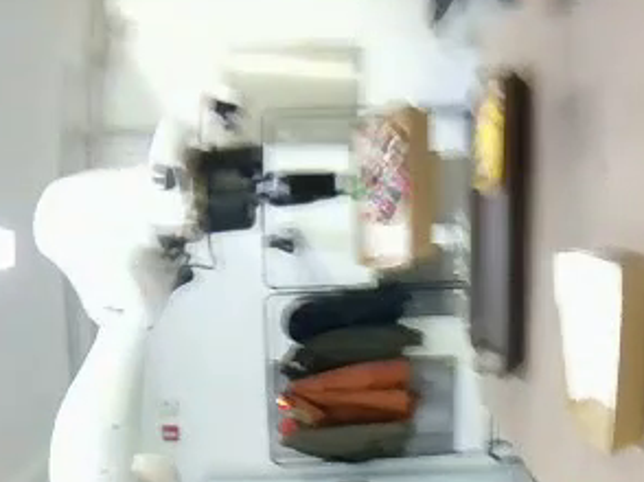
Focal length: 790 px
[request] distance from camera to pixel (44, 380)? [meters] Answer in JSON.
[reply] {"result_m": 3.63}
[request] distance from camera to pixel (336, 136)? [meters] Answer in JSON.
[reply] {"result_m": 4.39}
[request] distance from camera to pixel (399, 340)? [meters] Answer in JSON.
[reply] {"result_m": 4.19}
[request] distance from camera to pixel (239, 42)? [meters] Answer in JSON.
[reply] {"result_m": 4.37}
[request] distance from camera to pixel (9, 255)? [meters] Answer in JSON.
[reply] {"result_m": 3.29}
[request] distance from camera to pixel (99, 204)? [meters] Answer in JSON.
[reply] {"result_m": 0.77}
[request] How far back from the lens is pixel (507, 395)? [meters] Answer in JSON.
[reply] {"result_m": 1.00}
